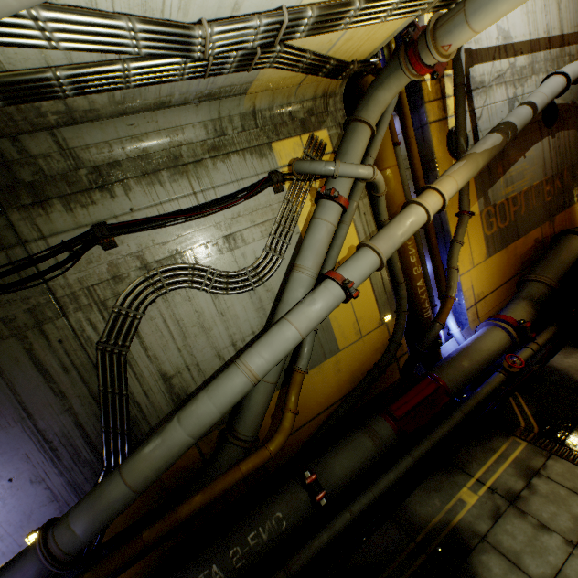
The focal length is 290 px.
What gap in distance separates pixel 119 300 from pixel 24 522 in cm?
349

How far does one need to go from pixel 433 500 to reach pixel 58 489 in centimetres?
596

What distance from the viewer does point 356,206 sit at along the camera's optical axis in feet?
19.4

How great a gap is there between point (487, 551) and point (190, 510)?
4205mm

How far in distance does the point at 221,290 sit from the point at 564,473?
628cm

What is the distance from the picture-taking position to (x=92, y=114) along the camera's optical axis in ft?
12.2

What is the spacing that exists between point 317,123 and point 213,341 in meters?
4.69

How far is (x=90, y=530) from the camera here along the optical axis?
141 inches

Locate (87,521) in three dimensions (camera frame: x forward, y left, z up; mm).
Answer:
(3567, 2459, -2839)

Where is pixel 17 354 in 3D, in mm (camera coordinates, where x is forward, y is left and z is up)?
(4082, 3782, -914)

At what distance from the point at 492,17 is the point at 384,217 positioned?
3.32 meters

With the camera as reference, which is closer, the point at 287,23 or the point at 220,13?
the point at 220,13

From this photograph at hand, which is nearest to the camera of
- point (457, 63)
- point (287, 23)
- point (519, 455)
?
point (287, 23)

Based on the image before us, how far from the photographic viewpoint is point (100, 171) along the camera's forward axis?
431 centimetres

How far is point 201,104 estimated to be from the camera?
4501mm

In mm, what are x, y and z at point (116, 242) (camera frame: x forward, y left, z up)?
(4430, 2609, 697)

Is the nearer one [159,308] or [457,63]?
[159,308]

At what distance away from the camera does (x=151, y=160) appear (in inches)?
181

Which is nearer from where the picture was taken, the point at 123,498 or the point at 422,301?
the point at 123,498

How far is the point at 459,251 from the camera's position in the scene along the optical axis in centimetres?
805

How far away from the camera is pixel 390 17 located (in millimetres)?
3699

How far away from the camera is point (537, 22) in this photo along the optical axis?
869 centimetres

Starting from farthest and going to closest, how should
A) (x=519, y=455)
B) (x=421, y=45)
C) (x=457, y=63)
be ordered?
(x=457, y=63) → (x=519, y=455) → (x=421, y=45)
